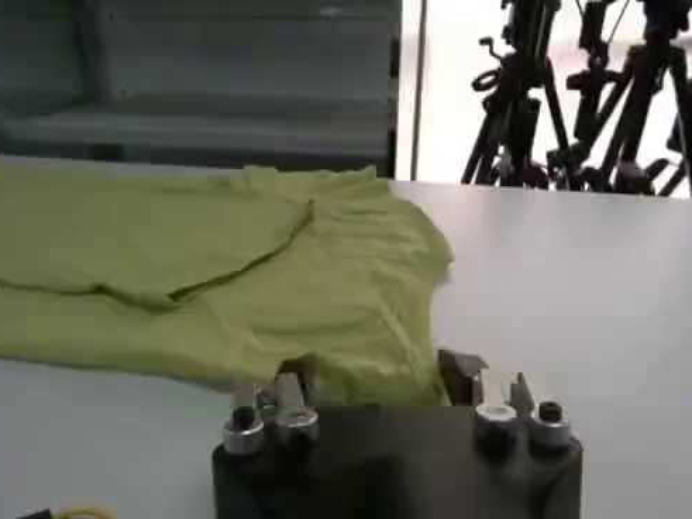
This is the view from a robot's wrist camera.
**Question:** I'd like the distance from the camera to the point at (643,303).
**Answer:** 0.29 metres

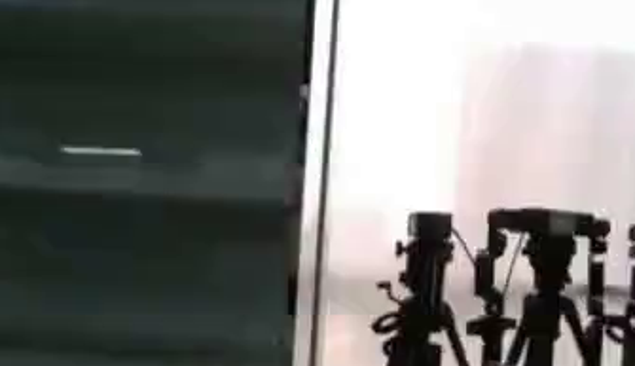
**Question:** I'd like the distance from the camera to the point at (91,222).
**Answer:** 1.51 metres

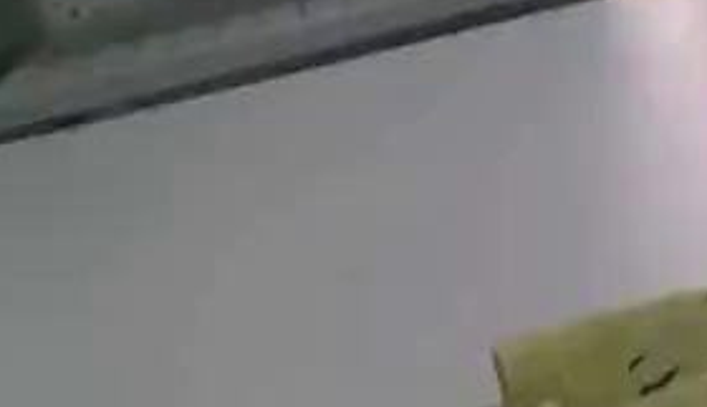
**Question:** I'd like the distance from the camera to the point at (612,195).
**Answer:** 0.35 metres

